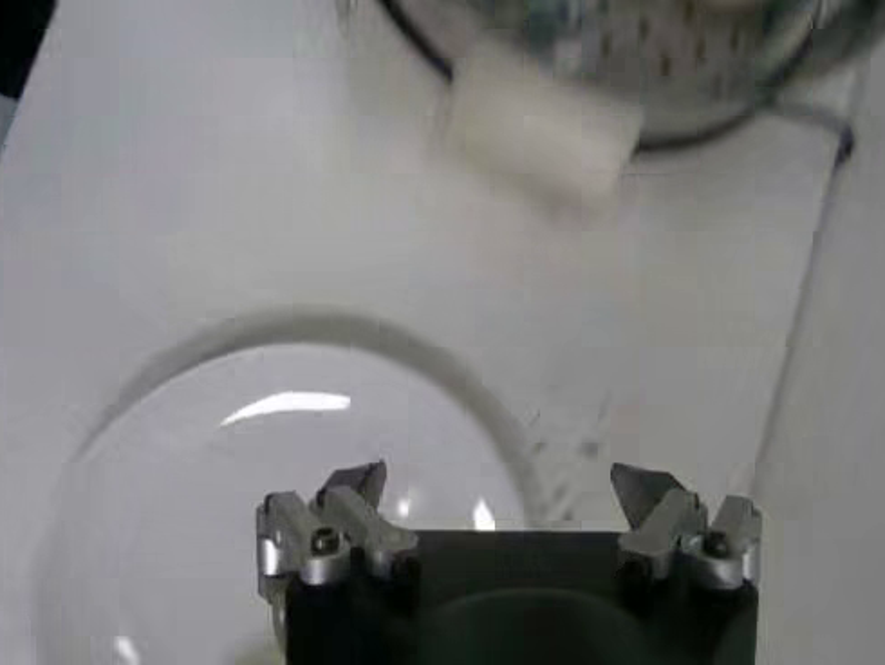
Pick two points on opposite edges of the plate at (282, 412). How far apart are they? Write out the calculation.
True size ≈ 30.4 cm
Edge pixels: (34, 622), (451, 395)
Apparent size = √((451 − 34)² + (622 − 395)²) = 475 px
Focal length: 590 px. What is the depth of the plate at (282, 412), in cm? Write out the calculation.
Depth = focal length × true size ÷ apparent size = 590 × 30.4 ÷ 475 = 37.8 cm
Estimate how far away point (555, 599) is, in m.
0.134
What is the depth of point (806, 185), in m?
0.503
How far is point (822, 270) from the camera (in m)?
0.501
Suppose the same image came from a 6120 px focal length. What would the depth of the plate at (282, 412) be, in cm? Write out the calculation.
Depth = focal length × true size ÷ apparent size = 6120 × 30.4 ÷ 475 = 391.7 cm
